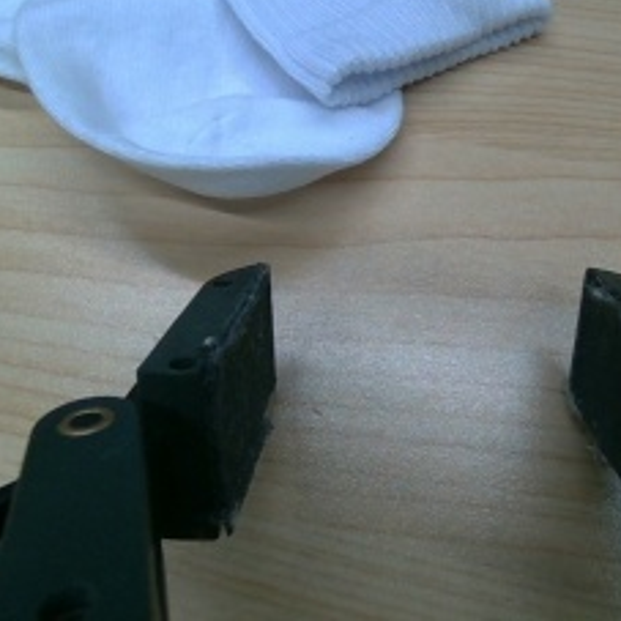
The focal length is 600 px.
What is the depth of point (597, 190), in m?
0.128
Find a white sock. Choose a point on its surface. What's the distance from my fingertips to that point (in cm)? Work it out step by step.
Where the fingertips would meet: pixel (423, 327), depth ≈ 11.2 cm
White sock: pixel (362, 25), depth ≈ 13.0 cm
Forward = object depth - fingertip depth = 13.0 - 11.2 = 1.8 cm
Right of the fingertips ≈ -1.2 cm
Down from the fingertips ≈ -6.5 cm
Total distance = √(forward² + right² + down²) = √(1.8² + (-1.2)² + (-6.5)²) = 6.9 cm
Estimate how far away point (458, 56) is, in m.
0.144
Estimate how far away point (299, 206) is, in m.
0.126
